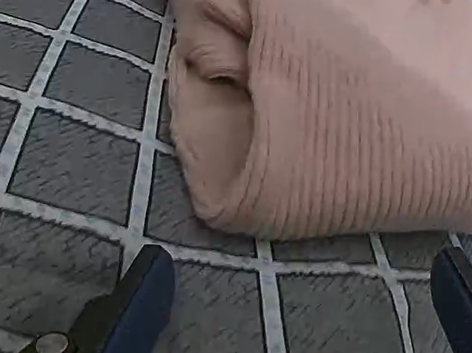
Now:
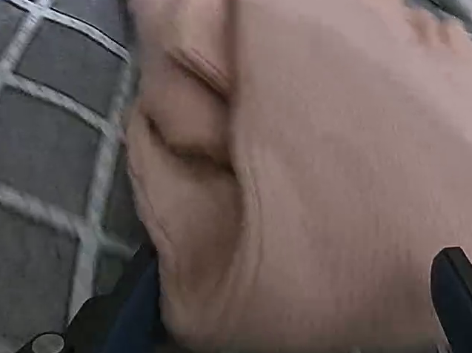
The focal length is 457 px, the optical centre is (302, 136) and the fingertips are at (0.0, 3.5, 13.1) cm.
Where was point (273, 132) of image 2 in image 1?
[282, 76]
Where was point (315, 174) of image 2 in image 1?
[320, 108]
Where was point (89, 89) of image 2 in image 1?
[135, 43]
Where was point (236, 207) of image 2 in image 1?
[252, 129]
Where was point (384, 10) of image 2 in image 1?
out of view
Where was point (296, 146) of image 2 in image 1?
[303, 87]
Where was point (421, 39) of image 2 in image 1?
[423, 0]
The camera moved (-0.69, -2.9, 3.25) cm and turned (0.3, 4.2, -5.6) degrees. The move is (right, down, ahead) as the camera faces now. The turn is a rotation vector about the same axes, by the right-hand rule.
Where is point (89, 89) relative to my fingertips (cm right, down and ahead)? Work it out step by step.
Match in image 1: (135, 43)
Lens distortion: too large to triangulate
Estimated depth ≈ 13.8 cm
Right of the camera ≈ -7.0 cm
Down from the camera ≈ -1.5 cm
Offset = (right, down, depth) − fingertips = (-7.0, -1.5, 13.8) − (0.0, 3.5, 13.1) = (-7.0, -5.0, 0.7) cm
Would the fingertips close on that exact spot? no
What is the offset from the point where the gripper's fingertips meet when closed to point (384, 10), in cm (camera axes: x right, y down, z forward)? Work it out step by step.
Match in image 1: out of view, so can't triangulate
Estimated depth ≈ 30.3 cm
Right of the camera ≈ 5.7 cm
Down from the camera ≈ -8.7 cm
Offset = (right, down, depth) − fingertips = (5.7, -8.7, 30.3) − (0.0, 3.5, 13.1) = (5.7, -12.2, 17.2) cm
Would the fingertips close on that exact spot? no
